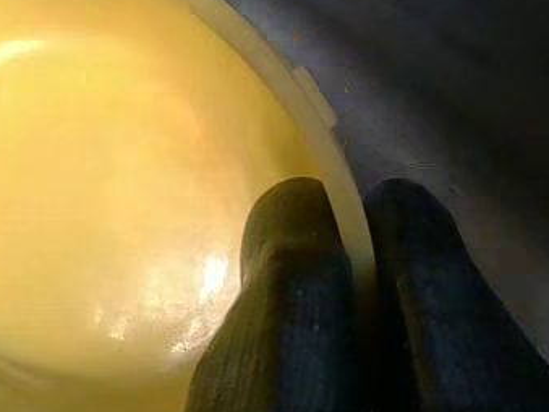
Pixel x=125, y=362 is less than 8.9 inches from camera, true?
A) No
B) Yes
B)
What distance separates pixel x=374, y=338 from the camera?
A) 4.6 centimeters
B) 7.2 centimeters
B)
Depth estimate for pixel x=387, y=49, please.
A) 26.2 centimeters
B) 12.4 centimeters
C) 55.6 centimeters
A)
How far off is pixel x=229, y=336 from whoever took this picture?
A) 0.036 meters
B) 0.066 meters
B)
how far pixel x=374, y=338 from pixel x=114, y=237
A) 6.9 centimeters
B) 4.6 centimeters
A)
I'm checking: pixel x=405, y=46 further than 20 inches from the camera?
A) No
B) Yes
A)
